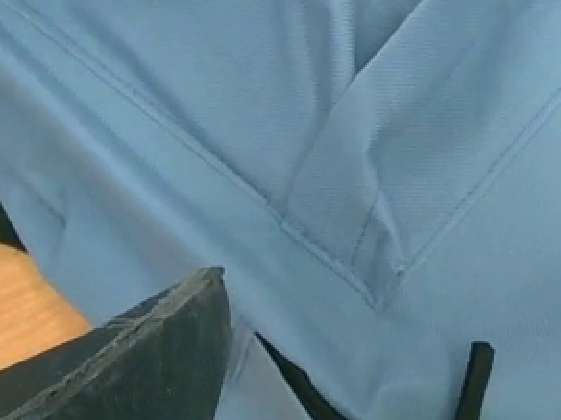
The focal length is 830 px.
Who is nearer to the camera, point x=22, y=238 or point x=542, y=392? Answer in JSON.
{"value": "point x=542, y=392"}
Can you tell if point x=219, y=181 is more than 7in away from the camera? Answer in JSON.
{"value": true}
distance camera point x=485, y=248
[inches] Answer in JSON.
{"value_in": 10.5}
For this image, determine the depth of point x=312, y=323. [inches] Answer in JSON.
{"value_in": 9.9}
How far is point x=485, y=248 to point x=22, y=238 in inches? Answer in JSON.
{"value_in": 6.8}
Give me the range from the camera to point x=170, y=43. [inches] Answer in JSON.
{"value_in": 10.7}
